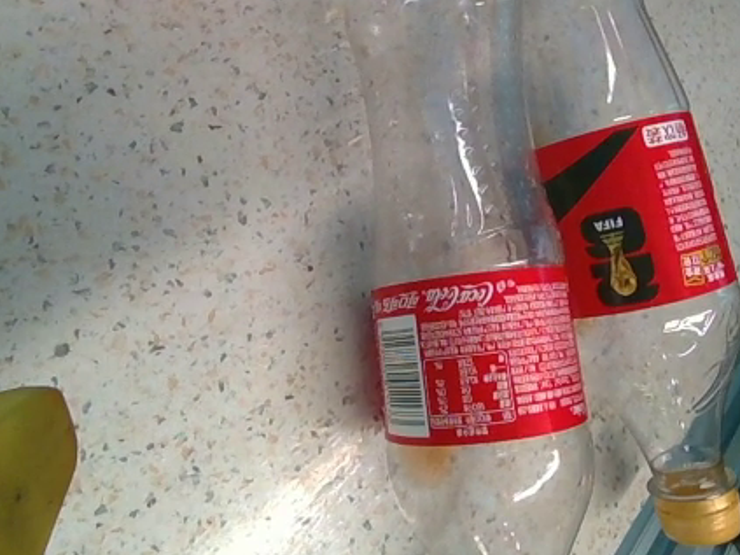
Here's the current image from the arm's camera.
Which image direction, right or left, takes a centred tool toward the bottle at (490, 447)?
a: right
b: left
a
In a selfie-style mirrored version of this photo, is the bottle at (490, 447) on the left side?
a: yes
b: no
a
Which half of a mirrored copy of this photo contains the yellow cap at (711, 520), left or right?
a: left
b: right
a
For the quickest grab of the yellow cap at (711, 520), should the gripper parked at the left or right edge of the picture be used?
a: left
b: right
b
